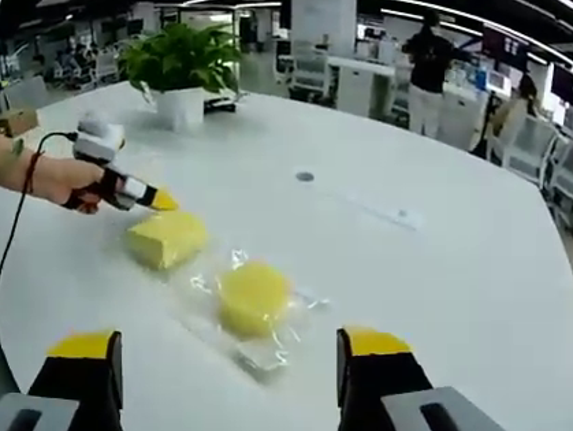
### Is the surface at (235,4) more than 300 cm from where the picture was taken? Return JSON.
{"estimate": true}

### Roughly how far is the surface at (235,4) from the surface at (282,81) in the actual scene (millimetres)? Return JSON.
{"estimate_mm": 2153}

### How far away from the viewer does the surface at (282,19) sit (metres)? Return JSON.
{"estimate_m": 4.802}

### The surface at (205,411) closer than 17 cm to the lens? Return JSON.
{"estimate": false}

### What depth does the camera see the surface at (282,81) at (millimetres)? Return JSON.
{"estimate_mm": 4554}

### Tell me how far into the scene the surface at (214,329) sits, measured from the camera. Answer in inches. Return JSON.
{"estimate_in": 11.8}

